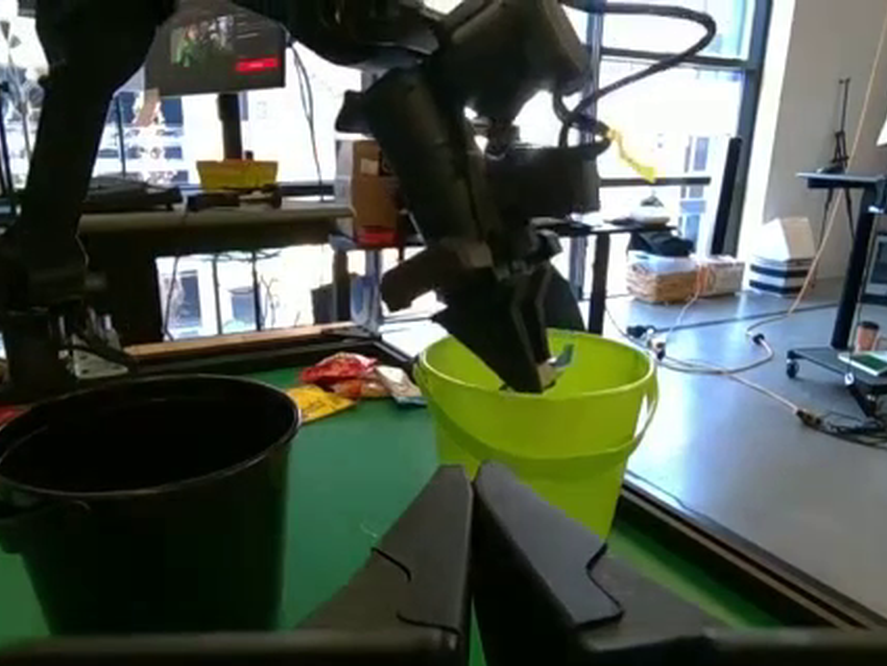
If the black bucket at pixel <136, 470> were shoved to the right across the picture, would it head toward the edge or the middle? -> The middle
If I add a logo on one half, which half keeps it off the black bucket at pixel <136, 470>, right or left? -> Right
